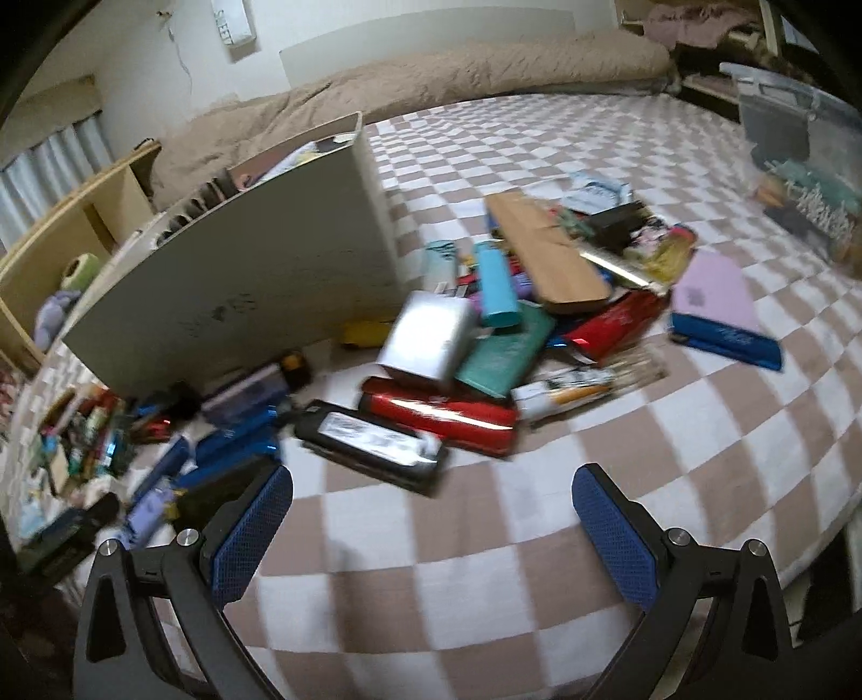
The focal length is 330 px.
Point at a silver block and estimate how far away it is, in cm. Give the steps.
Pixel: (429, 340)
Edges: (397, 319), (465, 356)
Span in pixels = √((465 − 397)² + (356 − 319)²) = 77 px
Real span ≈ 3.9 cm
Distance from the camera = focal length × real span ÷ span in pixels = 330 × 3.9 ÷ 77 = 16.7 cm
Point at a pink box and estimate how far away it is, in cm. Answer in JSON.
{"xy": [716, 313], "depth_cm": 14.3}
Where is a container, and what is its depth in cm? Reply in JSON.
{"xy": [243, 291], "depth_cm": 17.6}
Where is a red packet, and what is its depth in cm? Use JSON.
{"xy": [437, 415], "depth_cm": 14.6}
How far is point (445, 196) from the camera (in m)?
0.322
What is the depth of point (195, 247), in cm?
14.5
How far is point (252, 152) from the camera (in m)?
0.746
